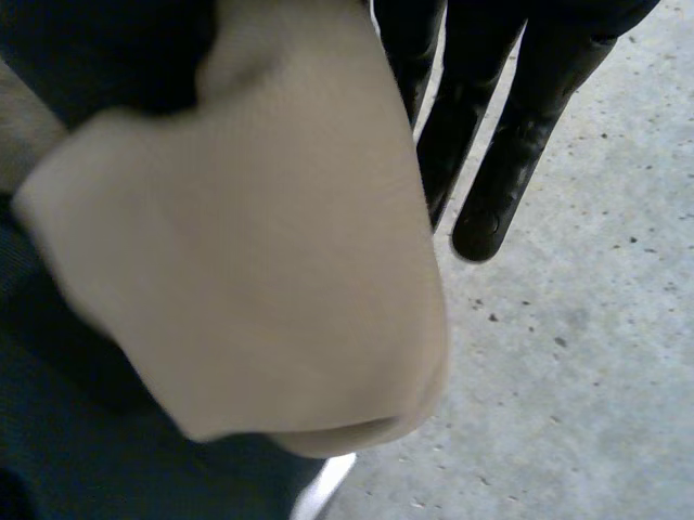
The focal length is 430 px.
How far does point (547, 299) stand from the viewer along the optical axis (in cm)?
47.7

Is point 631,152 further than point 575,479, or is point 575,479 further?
point 631,152

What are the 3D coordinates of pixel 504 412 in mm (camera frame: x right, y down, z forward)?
(173, 167, 455)

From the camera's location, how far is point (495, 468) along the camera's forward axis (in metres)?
0.44

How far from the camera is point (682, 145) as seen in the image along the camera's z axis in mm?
495

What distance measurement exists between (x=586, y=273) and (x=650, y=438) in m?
0.17

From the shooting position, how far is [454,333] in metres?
0.48

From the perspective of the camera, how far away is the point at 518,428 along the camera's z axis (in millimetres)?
448

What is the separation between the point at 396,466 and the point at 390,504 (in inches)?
1.51

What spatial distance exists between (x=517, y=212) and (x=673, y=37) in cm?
30.4

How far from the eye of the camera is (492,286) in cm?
49.1

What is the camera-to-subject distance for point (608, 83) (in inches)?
20.88

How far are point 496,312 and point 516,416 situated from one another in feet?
0.37

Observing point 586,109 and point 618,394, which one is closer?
point 618,394

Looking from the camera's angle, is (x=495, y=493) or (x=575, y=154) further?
(x=575, y=154)

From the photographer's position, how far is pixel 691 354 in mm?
438

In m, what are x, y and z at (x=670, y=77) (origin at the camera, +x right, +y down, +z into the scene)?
(0.401, -0.220, 0.519)

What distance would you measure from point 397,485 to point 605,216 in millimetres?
383

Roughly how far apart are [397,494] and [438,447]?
0.07 m

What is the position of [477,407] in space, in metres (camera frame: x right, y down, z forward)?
(0.145, 0.164, 0.461)

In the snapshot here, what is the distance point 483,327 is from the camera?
1.580 feet
